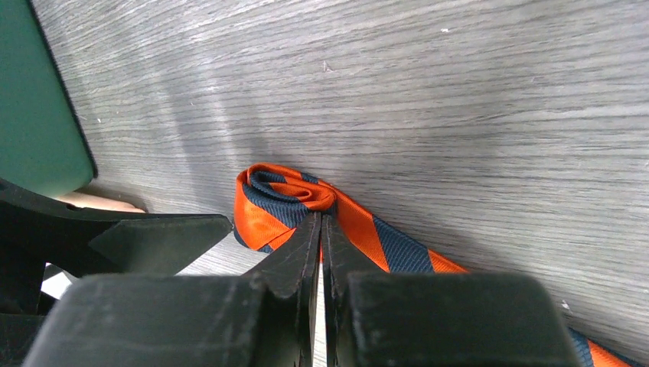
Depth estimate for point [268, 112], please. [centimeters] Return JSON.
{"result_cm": 15.7}
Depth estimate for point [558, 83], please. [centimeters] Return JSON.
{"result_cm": 9.2}
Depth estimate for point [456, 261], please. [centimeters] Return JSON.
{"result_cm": 13.2}
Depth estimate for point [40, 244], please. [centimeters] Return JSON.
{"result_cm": 15.6}
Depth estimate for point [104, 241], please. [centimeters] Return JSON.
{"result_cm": 17.1}
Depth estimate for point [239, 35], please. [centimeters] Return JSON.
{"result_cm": 14.8}
